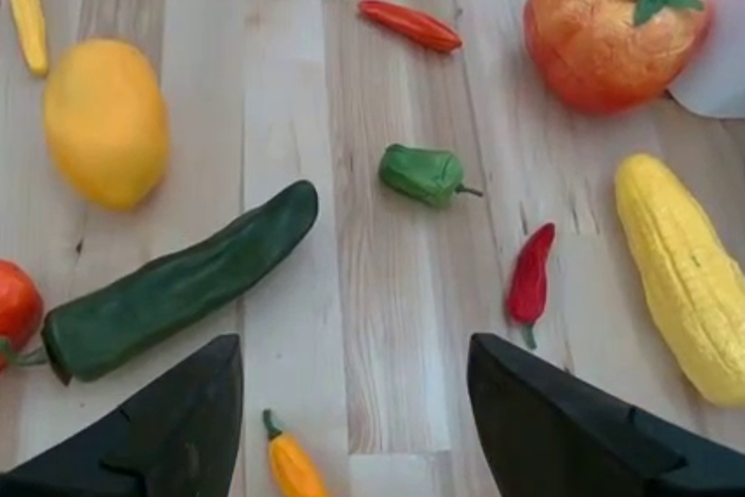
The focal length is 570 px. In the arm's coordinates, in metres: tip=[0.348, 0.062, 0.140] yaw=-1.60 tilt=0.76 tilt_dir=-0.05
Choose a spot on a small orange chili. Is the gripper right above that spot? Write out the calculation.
Small orange chili: pixel (306, 480)
Where the gripper would land: (322, 439)
Error right in the image ≈ -0.007 m
Error up in the image ≈ -0.017 m
Image right, in the arm's axes = (cos(yaw), sin(yaw)) = (cos(-1.60), sin(-1.60)) = (-0.029, -1.000)
Image up, in the arm's axes = (-sin(yaw), cos(yaw)) = (1.000, -0.029)
Move = error right × image right + error up × image up = -0.007 × (-0.029, -1.000) + (-0.017) × (1.000, -0.029) = (-0.017, 0.007) m
Goal = tip + move = (0.348, 0.062) + (-0.017, 0.007) = (0.331, 0.069) m
Distance to move = √((-0.017)² + 0.007²) = 0.018 m
Lined up (within 0.02 m)? 0.018 < 0.02, so yes
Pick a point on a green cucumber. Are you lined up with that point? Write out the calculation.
Green cucumber: pixel (177, 288)
Where the gripper would land: (322, 439)
Error right in the image ≈ -0.060 m
Error up in the image ≈ 0.054 m
Image right, in the arm's axes = (cos(yaw), sin(yaw)) = (cos(-1.60), sin(-1.60)) = (-0.029, -1.000)
Image up, in the arm's axes = (-sin(yaw), cos(yaw)) = (1.000, -0.029)
Move = error right × image right + error up × image up = -0.060 × (-0.029, -1.000) + 0.054 × (1.000, -0.029) = (0.056, 0.058) m
Goal = tip + move = (0.348, 0.062) + (0.056, 0.058) = (0.404, 0.120) m
Distance to move = √(0.056² + 0.058²) = 0.081 m
Lined up (within 0.02 m)? 0.081 ≥ 0.02, so no
